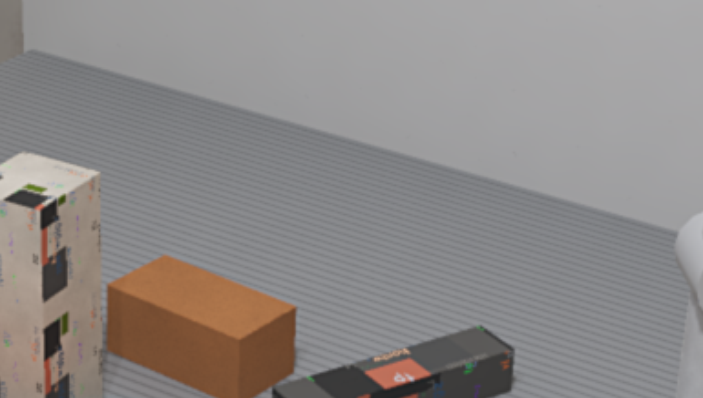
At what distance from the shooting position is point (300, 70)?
6.503 ft

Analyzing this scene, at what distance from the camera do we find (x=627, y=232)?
1.818 metres

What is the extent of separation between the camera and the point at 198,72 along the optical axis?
6.724ft

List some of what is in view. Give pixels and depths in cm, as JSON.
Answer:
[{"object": "box", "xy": [201, 329], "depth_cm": 151.2}]

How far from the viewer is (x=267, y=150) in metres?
1.945

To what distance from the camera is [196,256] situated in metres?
1.738

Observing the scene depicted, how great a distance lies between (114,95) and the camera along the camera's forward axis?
2050 millimetres
